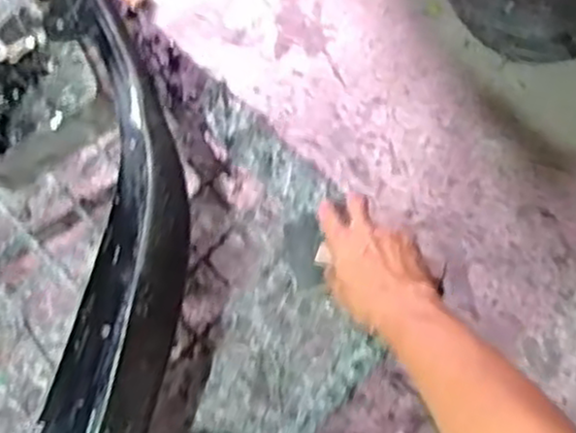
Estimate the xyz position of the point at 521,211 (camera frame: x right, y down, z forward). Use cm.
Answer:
(51.6, -1.1, 157.3)

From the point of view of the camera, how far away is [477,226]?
1586 millimetres

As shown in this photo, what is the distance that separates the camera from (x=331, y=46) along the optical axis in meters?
1.793

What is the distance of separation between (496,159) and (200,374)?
3.518ft

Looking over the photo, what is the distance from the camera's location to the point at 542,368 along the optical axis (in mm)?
1472

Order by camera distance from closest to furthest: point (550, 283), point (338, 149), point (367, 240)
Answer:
point (367, 240) → point (550, 283) → point (338, 149)

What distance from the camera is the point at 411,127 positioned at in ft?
5.523

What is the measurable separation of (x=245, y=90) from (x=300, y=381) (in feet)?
3.842

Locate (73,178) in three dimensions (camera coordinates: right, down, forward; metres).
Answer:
(-0.225, -0.043, 0.818)

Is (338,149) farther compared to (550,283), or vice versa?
(338,149)

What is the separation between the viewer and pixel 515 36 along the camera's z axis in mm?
1614

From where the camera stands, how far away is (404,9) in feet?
5.780

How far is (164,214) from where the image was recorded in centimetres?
68.3

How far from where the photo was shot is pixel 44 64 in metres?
0.828

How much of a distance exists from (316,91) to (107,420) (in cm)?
122.3

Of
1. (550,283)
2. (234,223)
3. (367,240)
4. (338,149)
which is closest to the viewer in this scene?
(367,240)

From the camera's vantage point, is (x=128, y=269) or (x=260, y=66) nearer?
(x=128, y=269)

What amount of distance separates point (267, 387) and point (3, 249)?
31.7 cm

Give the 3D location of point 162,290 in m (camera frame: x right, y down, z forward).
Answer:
(-0.106, 0.063, 0.668)

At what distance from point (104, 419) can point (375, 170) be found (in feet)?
3.597

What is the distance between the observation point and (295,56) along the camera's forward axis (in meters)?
1.798

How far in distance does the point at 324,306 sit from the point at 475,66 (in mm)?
1152
